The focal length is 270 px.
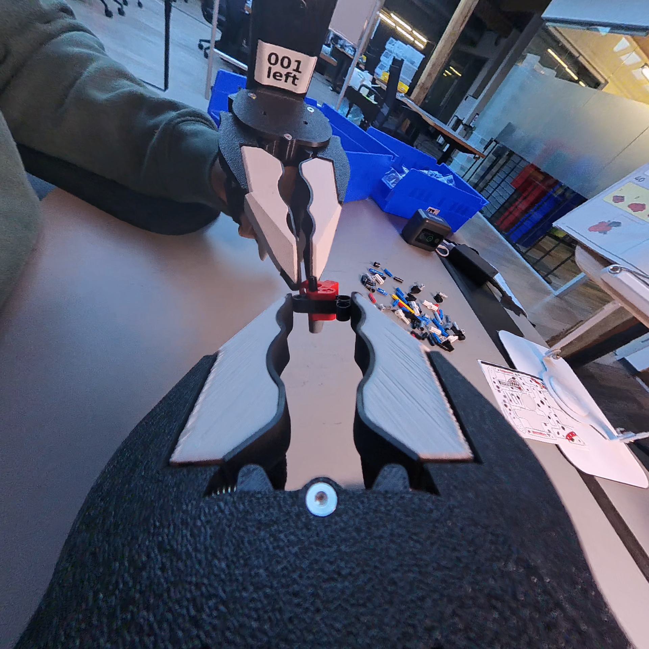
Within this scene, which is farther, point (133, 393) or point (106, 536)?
point (133, 393)

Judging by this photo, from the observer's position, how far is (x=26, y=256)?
0.671 feet

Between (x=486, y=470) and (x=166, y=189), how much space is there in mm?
355

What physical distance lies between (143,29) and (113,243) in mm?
4653

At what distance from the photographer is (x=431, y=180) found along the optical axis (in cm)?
57.3

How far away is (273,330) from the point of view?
0.105 m

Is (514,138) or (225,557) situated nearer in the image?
(225,557)

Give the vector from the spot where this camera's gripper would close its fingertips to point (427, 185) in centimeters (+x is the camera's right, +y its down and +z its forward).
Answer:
(22.0, -28.2, 42.8)

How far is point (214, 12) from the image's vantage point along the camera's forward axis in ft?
5.580

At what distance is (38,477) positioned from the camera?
13.8 cm

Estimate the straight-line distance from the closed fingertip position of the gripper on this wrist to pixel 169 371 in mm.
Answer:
132

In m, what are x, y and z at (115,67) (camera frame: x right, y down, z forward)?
(-0.198, -0.244, 0.258)

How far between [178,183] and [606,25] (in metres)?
6.012

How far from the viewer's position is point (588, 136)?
3504 millimetres

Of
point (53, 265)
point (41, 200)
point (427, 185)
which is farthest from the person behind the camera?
point (427, 185)

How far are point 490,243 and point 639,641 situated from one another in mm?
4313

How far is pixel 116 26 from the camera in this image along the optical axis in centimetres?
274.0

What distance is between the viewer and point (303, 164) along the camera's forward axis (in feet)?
0.626

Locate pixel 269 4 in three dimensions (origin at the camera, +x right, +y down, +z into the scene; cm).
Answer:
(-3.1, -18.0, 15.4)

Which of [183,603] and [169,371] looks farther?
[169,371]

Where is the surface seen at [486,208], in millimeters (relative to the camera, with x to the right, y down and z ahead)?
(2841, -2033, 4782)

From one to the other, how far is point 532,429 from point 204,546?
40.4cm

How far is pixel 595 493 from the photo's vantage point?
30.8cm

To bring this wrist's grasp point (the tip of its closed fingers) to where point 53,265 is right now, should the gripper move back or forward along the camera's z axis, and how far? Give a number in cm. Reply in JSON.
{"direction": "forward", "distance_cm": 6.0}

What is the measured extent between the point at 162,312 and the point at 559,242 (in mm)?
5572

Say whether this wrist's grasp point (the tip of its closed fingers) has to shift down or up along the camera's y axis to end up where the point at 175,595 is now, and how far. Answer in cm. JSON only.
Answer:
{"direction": "down", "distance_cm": 5.5}

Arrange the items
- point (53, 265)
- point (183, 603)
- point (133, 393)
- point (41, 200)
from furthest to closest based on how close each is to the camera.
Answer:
point (41, 200) > point (53, 265) > point (133, 393) > point (183, 603)
